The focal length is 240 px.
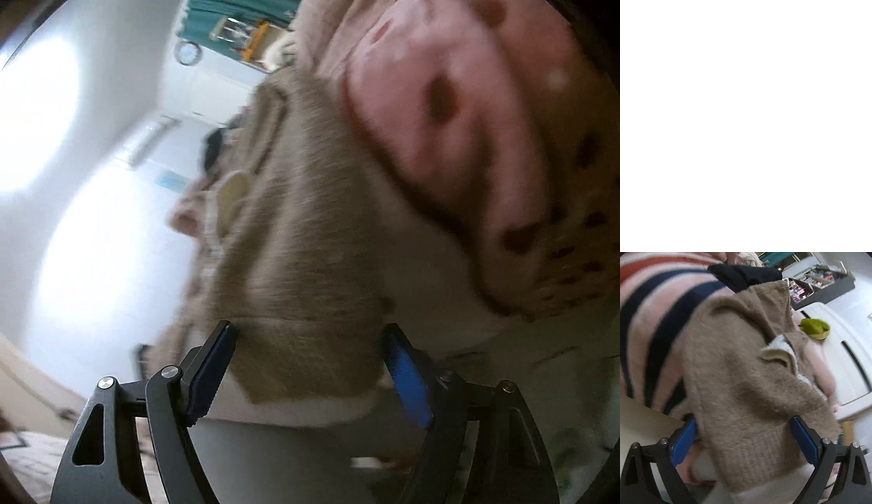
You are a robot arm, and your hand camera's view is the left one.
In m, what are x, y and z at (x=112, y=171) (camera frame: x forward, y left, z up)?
(2.210, 2.559, 1.218)

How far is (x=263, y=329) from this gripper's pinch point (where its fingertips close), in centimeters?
3.2

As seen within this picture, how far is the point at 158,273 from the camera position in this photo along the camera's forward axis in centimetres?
228.7

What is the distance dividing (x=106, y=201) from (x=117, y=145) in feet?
3.179

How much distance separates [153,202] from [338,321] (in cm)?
314.0

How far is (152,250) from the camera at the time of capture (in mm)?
2321

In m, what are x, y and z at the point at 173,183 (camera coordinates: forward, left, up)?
(2.675, 1.730, 1.051)

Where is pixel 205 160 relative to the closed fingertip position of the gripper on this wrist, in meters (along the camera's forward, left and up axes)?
(0.395, 0.249, 0.296)

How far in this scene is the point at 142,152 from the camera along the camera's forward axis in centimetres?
246.8

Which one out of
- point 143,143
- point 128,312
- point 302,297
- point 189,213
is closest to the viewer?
point 302,297

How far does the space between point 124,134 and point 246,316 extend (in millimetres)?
3974

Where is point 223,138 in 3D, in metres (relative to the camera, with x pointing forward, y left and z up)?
(0.509, 0.201, 0.309)

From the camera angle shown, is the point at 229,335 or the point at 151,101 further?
the point at 151,101

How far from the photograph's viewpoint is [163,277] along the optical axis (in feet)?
7.573

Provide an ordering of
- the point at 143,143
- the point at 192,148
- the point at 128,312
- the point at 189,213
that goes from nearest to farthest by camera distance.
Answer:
the point at 189,213 < the point at 128,312 < the point at 143,143 < the point at 192,148

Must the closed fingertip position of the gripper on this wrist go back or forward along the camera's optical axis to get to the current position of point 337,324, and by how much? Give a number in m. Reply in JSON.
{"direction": "back", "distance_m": 0.033}

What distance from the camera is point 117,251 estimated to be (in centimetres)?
208.1

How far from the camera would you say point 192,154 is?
293.8cm

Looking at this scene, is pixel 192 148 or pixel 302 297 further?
pixel 192 148

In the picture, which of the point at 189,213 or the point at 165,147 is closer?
the point at 189,213

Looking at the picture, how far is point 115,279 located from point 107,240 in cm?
47.2

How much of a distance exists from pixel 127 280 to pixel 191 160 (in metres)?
1.880

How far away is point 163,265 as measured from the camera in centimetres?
235.0

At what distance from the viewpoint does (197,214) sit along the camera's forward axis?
966 millimetres

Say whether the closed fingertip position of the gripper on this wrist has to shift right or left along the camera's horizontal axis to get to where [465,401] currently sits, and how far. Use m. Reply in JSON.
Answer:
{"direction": "right", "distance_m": 0.049}

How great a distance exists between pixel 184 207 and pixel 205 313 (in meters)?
0.996

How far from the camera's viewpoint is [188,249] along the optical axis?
2542 millimetres
